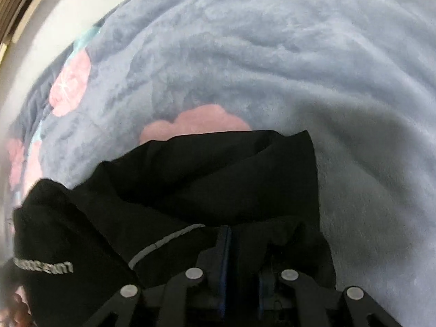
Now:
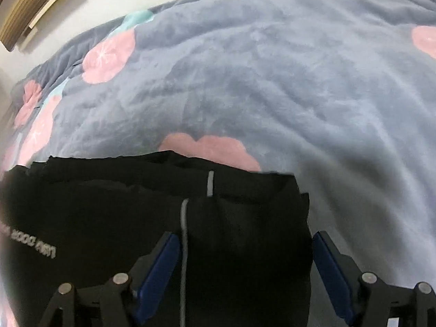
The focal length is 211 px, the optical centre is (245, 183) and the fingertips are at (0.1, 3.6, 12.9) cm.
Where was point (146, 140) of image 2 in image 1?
[126, 143]
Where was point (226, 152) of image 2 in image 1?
[206, 122]
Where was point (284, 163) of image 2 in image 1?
[270, 109]
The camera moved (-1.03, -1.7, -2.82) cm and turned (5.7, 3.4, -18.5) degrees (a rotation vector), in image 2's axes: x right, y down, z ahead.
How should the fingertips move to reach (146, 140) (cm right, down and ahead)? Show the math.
In image 1: (126, 143)
Lens distortion: too large to triangulate
Estimated depth ~ 25.1 cm
Right of the camera ~ -12.9 cm
Down from the camera ~ -5.7 cm
Offset = (right, down, depth) - fingertips = (-12.9, -5.7, 25.1) - (0.1, 3.6, 12.9) = (-13.0, -9.3, 12.2) cm
Between the fingers? no
